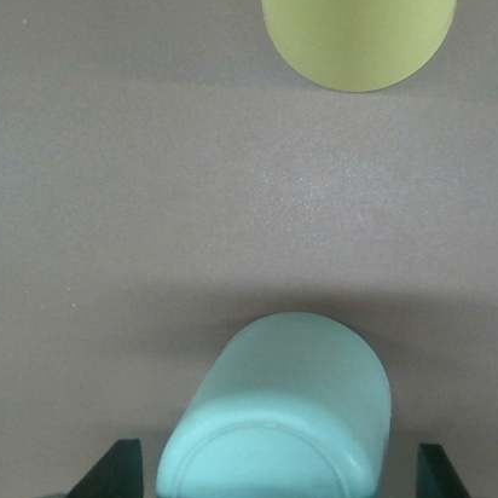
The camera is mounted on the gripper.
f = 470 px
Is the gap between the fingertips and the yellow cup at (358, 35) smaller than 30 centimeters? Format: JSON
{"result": true}
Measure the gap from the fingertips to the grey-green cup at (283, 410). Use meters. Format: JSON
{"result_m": 0.061}
